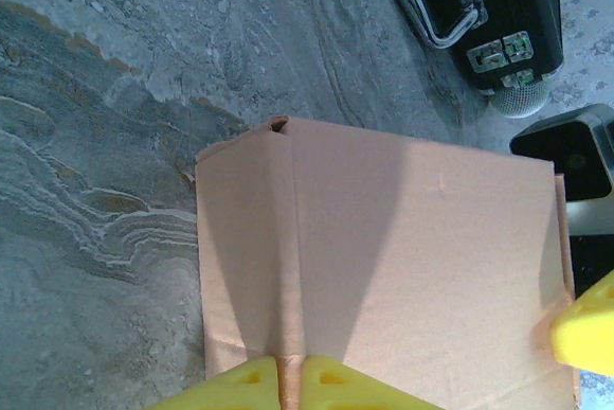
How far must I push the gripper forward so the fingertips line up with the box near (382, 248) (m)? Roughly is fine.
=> 0.03m
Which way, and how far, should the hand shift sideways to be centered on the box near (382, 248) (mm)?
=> 26mm to the right
